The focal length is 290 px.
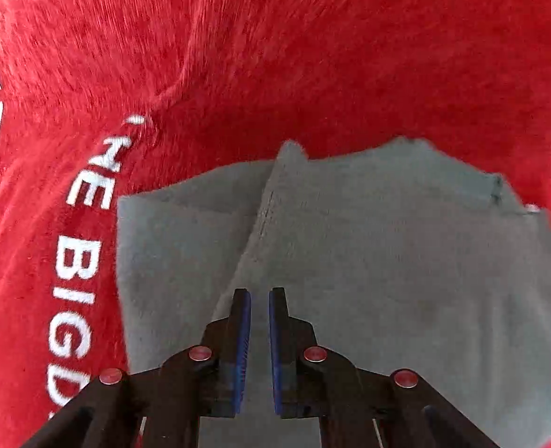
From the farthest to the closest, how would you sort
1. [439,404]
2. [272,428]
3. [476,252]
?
[476,252], [272,428], [439,404]

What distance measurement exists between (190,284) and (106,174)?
3.59 inches

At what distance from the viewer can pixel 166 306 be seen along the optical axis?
13.3 cm

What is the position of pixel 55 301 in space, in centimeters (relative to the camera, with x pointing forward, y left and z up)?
(12.9, 12.7, -4.7)

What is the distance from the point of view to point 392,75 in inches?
5.65

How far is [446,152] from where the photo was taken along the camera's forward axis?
0.188m

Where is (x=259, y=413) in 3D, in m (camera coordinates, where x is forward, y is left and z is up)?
(0.117, 0.007, -0.091)

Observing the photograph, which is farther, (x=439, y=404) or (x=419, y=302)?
(x=419, y=302)

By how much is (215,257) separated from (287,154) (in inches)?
2.94

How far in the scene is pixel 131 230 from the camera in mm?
140

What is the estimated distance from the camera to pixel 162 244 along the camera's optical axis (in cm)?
14.3

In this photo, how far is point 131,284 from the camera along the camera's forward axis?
0.132 m

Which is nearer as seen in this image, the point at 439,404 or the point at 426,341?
the point at 439,404

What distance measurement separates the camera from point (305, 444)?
11.3 cm

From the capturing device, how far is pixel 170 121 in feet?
0.558

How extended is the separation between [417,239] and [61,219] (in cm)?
22.0

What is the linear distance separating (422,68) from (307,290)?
144mm

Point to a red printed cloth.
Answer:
[259,19]
